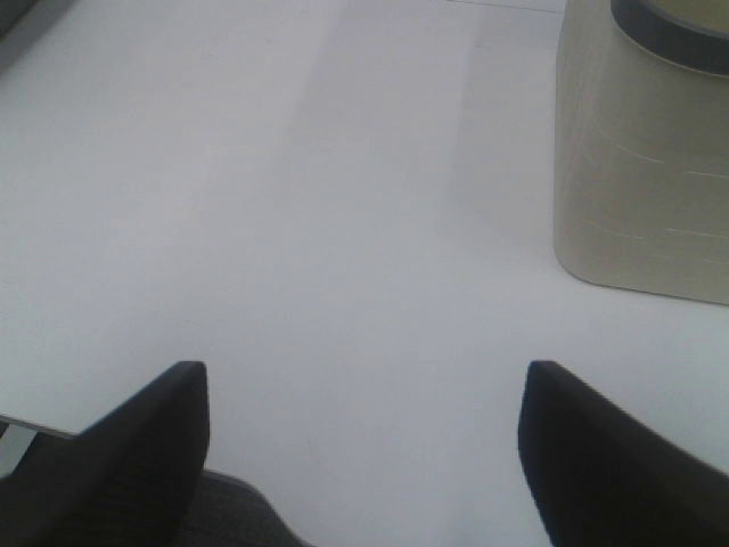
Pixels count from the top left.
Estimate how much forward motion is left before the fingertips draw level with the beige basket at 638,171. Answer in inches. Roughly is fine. Around 8 in.
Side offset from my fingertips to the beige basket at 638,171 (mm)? 158 mm right.
